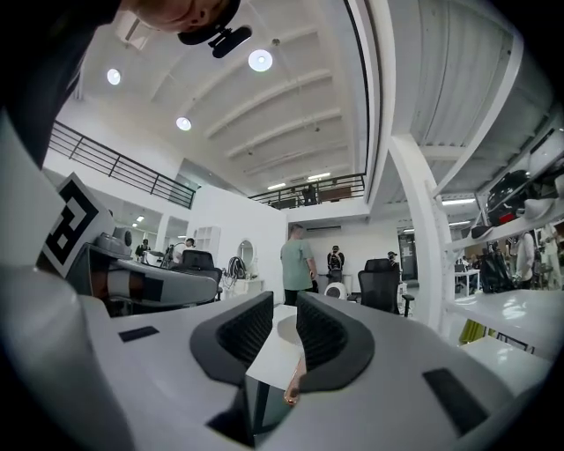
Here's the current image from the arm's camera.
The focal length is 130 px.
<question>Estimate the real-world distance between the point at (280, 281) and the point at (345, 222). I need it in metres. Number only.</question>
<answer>3.384</answer>
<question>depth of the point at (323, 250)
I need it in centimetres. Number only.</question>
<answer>455.9</answer>
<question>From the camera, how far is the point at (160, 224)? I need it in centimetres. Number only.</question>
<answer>344.1</answer>
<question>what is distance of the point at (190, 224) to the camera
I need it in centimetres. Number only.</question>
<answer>409.0</answer>
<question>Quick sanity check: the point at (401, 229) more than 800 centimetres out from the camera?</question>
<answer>No</answer>
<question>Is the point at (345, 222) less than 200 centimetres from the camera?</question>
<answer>No</answer>
